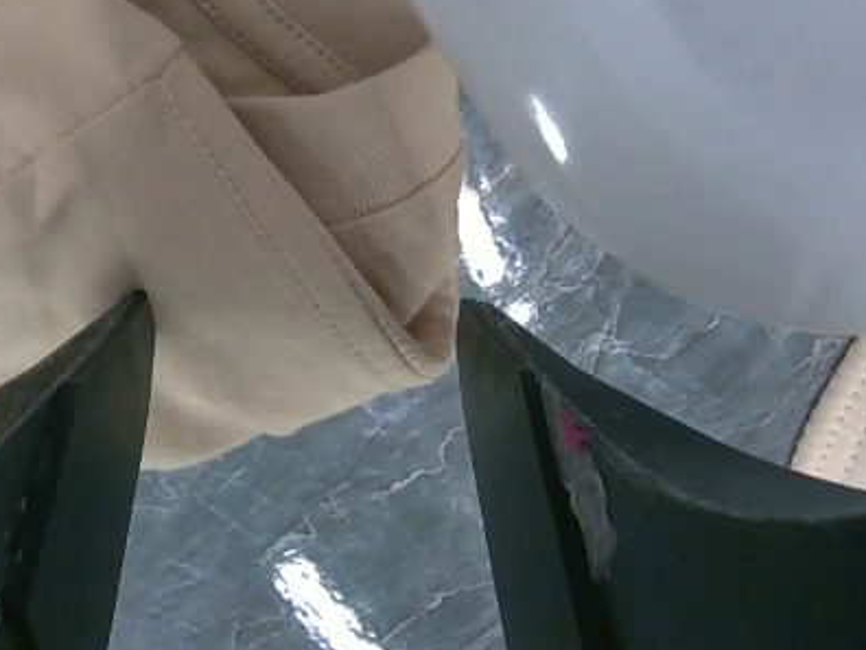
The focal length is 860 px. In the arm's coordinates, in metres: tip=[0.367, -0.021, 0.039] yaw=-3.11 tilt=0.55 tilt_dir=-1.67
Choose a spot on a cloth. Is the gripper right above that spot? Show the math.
Cloth: pixel (29, 68)
Spot straight below the gripper: (303, 318)
Error right in the picture ≈ -0.046 m
Error up in the picture ≈ 0.042 m
Picture right, in the arm's axes = (cos(yaw), sin(yaw)) = (cos(-3.11), sin(-3.11)) = (-1.000, -0.032)
Picture up, in the arm's axes = (-sin(yaw), cos(yaw)) = (0.032, -1.000)
Move = error right * picture right + error up * picture up = -0.046 * (-1.000, -0.032) + 0.042 * (0.032, -1.000) = (0.047, -0.041) m
Goal = tip + move = (0.367, -0.021) + (0.047, -0.041) = (0.414, -0.062) m
Length of the move = sqrt(0.047^2 + (-0.041)^2) = 0.062 m
Lined up (within 0.02 m)? 0.062 >= 0.02, so no
